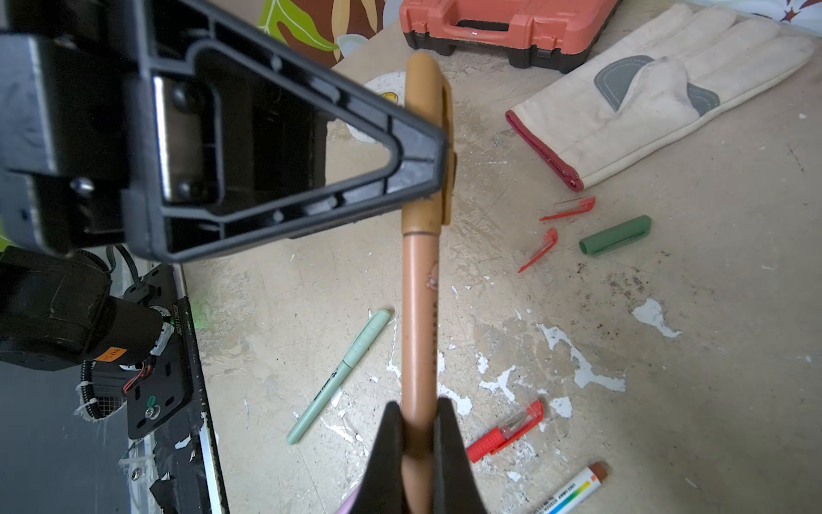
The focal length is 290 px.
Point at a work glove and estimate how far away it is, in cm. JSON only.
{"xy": [692, 63], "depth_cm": 29.4}
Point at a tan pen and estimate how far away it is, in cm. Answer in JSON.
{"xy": [426, 215], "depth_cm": 8.4}
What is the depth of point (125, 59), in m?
0.071
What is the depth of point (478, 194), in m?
0.315
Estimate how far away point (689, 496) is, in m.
0.181
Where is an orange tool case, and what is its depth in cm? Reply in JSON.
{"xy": [546, 33], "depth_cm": 32.7}
